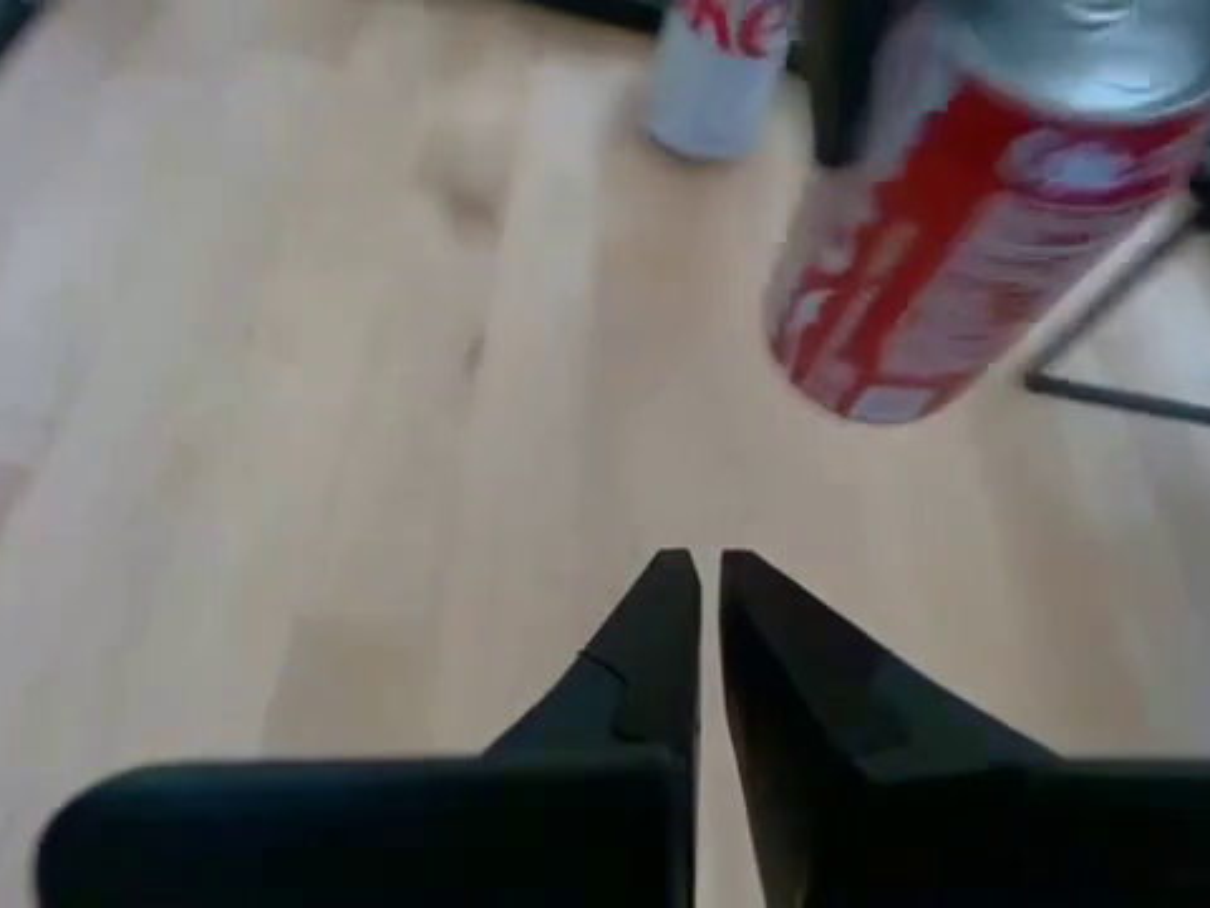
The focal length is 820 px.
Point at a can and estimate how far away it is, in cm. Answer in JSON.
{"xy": [707, 137], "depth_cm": 43.9}
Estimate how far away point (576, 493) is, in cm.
32.1
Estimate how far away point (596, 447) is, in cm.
33.5
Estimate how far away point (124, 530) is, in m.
0.27
